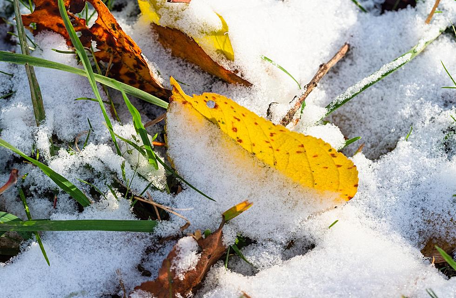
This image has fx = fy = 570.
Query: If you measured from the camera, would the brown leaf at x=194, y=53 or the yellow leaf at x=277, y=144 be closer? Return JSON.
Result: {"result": "yellow leaf"}
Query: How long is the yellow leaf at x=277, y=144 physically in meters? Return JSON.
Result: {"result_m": 0.060}
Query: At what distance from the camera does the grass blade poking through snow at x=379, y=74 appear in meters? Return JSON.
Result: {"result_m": 0.188}
